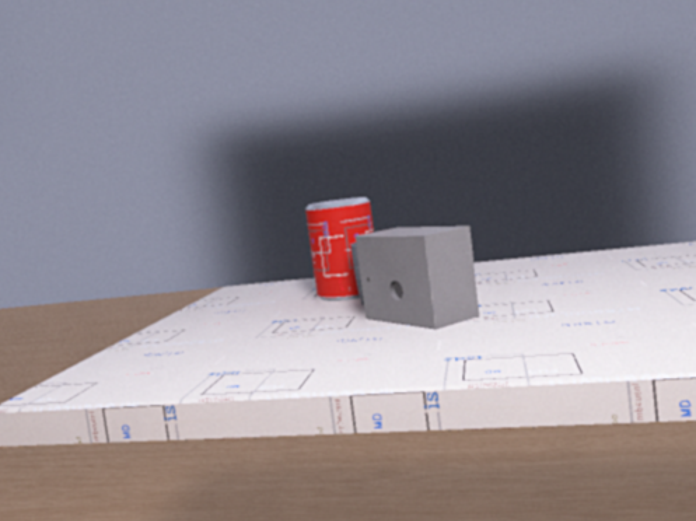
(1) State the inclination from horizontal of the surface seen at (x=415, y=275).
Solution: 90°
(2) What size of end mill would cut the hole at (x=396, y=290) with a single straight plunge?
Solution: 0.02 meters
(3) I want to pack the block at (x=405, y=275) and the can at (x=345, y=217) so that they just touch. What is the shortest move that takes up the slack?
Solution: 0.09 meters
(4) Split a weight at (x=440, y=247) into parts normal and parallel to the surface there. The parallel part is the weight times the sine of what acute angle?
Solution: 90°
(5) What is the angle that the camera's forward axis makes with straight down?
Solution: 83°
